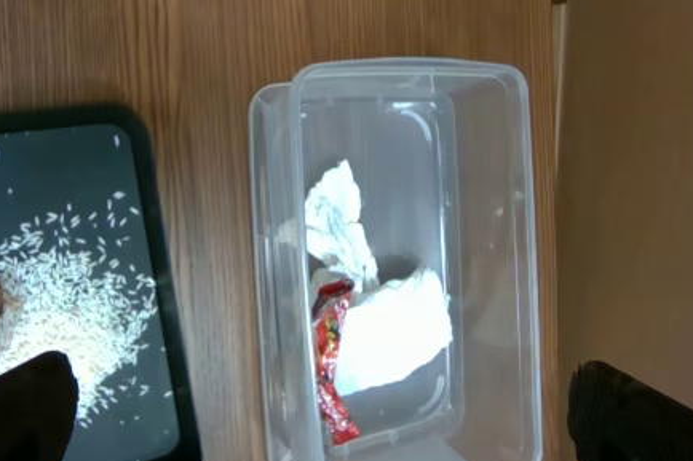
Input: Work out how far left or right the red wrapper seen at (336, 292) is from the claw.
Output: right: 7mm
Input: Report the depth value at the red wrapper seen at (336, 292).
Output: 380mm
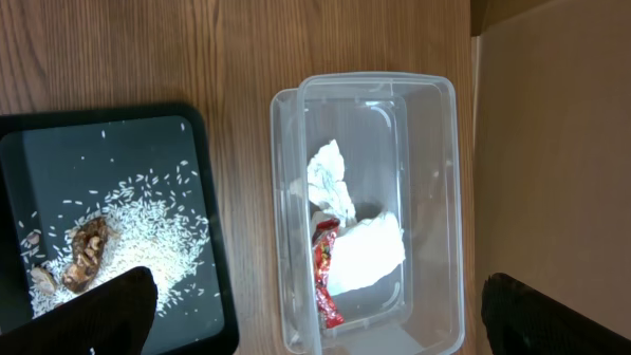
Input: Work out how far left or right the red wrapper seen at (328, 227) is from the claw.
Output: right: 7mm
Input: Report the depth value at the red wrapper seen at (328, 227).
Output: 378mm
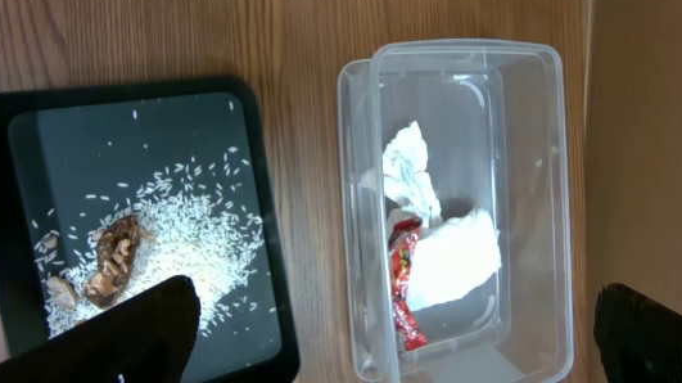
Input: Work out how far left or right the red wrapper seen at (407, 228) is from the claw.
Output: right: 7mm
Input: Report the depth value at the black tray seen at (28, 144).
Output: 309mm
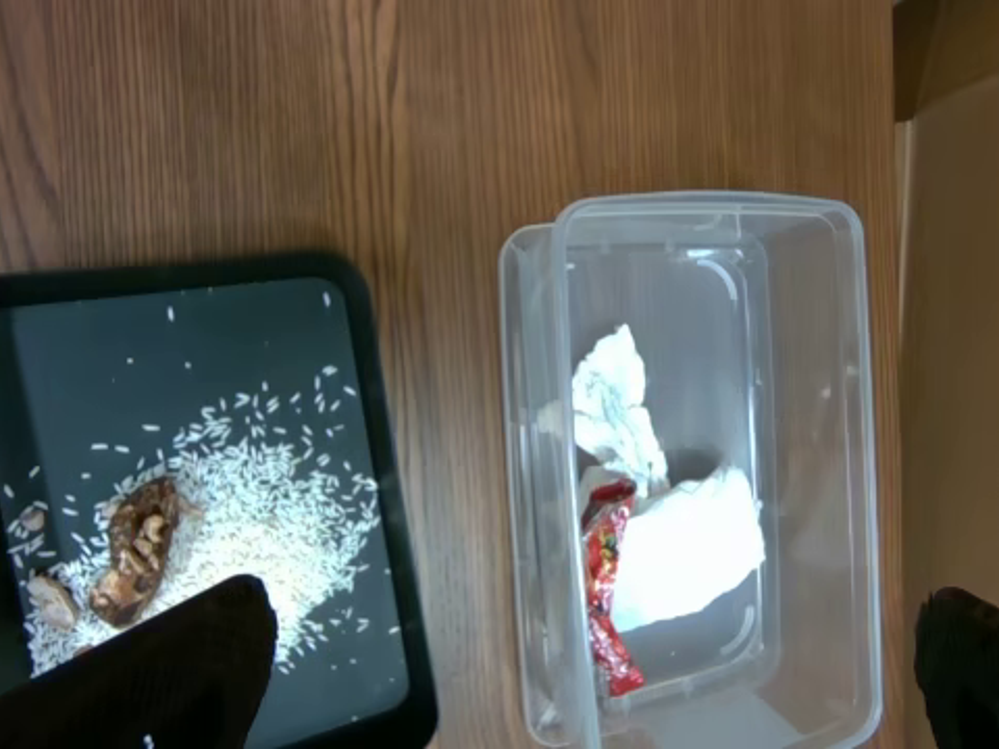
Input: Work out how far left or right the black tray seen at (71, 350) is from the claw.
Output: left: 253mm
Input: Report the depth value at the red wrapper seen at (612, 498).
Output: 379mm
